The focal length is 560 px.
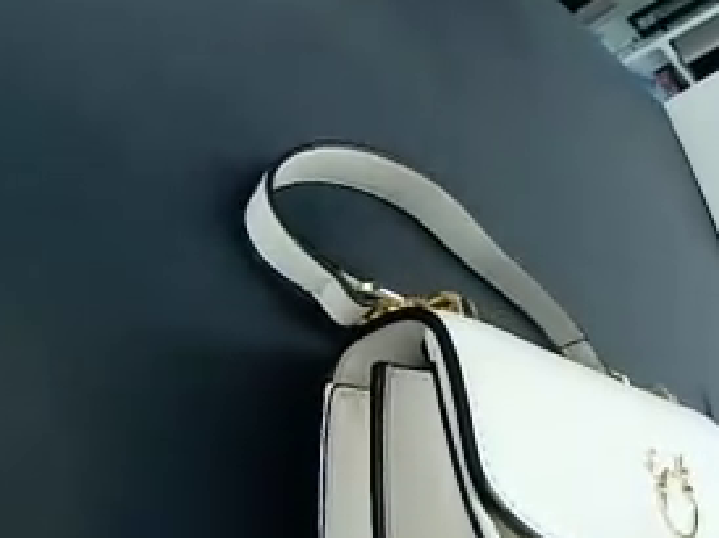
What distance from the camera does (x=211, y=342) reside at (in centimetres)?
15.9

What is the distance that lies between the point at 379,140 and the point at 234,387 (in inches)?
5.42

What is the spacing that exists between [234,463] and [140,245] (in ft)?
0.227

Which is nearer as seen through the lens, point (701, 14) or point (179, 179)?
point (179, 179)

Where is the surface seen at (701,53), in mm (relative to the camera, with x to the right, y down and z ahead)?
(2051, -1520, 2916)

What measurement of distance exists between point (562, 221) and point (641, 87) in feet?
1.646

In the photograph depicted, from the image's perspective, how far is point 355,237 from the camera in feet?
0.696

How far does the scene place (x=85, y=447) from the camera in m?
0.123

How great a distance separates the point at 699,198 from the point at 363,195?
59.1 centimetres

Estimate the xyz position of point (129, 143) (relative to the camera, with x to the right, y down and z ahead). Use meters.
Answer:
(-0.078, -0.044, 0.172)

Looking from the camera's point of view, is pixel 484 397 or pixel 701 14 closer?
pixel 484 397

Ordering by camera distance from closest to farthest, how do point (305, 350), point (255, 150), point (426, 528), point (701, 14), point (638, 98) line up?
point (426, 528)
point (305, 350)
point (255, 150)
point (638, 98)
point (701, 14)

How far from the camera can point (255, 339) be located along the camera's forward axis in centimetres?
16.7

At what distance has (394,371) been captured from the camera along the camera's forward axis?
0.469 ft

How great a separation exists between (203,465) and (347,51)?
209 millimetres

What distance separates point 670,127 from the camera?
27.63 inches

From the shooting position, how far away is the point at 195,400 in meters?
0.147

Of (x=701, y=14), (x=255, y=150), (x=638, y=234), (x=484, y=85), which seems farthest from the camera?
(x=701, y=14)

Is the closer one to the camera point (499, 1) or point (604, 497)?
point (604, 497)

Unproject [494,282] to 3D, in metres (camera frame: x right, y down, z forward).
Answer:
(0.060, 0.005, 0.245)

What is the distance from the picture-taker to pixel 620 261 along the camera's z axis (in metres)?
0.358

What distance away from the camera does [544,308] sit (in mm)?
250

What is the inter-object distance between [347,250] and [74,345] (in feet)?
0.345
